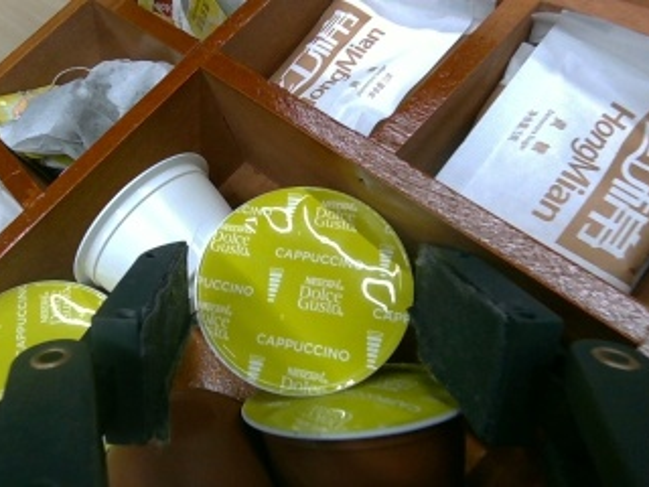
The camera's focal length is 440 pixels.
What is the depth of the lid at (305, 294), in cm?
11.1
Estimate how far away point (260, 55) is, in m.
0.14
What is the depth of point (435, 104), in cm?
10.3
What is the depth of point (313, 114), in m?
0.11
